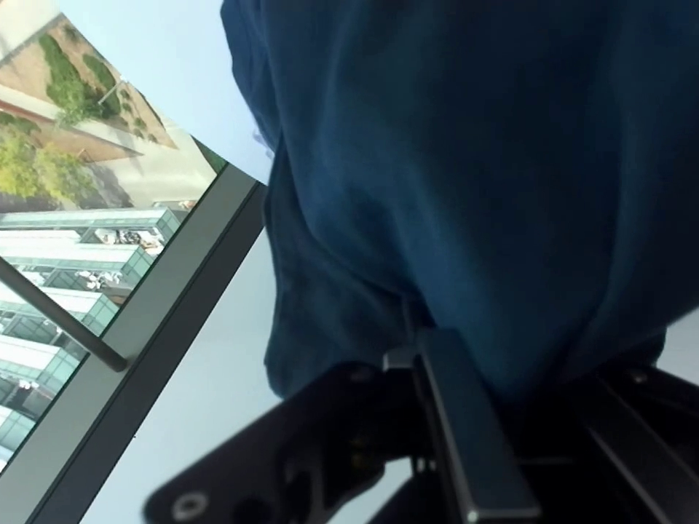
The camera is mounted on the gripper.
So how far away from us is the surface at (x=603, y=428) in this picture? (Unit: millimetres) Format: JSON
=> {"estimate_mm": 94}
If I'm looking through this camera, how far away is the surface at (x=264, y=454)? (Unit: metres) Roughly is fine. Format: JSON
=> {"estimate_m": 0.09}
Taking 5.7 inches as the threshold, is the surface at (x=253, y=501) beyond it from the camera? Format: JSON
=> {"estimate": false}
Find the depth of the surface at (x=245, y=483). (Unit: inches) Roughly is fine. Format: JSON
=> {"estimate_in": 3}
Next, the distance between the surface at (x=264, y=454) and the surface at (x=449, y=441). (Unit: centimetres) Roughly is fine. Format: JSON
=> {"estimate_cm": 3}
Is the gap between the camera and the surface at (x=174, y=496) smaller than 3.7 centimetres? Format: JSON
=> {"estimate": false}
